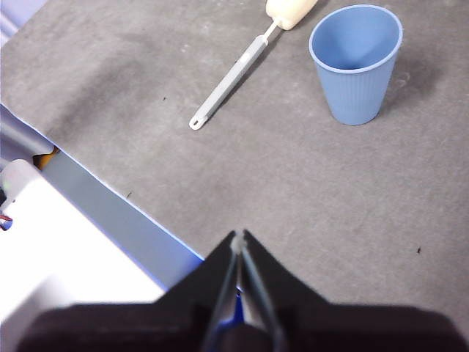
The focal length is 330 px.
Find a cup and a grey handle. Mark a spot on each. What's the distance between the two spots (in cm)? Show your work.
Cup: pixel (355, 42), depth ~ 35.3 cm
Grey handle: pixel (258, 45), depth ~ 46.2 cm
Difference in the image plane ~ 10.5 cm
Depth difference = 46.2 - 35.3 = 10.9 cm
Total distance = sqrt(difference in the image plane**2 + depth difference**2) = sqrt(10.5**2 + 10.9**2) = 15.1 cm
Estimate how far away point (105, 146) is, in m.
0.501
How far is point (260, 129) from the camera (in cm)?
42.8
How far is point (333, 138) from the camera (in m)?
0.391
